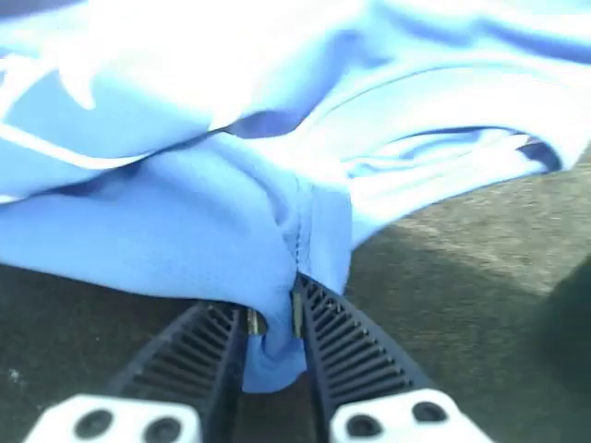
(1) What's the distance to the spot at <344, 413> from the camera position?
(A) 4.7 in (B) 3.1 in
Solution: B
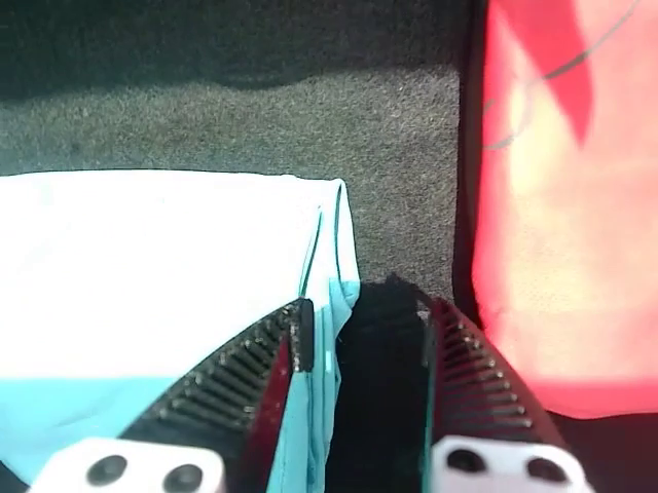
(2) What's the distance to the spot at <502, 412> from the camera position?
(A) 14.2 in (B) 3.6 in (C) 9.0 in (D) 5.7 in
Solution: B
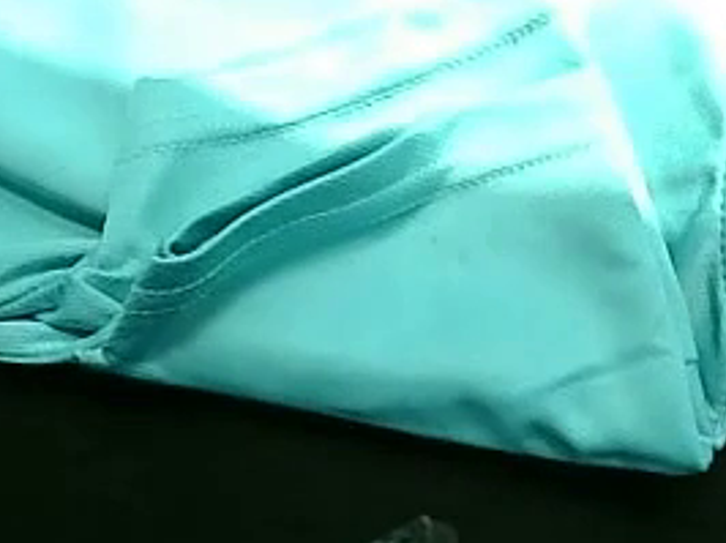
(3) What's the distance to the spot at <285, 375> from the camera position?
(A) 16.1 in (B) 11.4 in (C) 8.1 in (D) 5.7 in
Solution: B
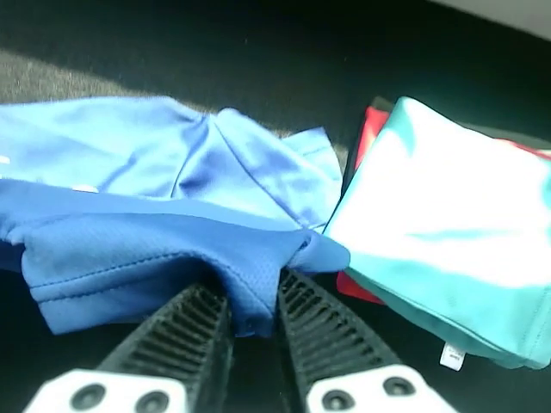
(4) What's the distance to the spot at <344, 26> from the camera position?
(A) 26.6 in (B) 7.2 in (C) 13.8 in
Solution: C
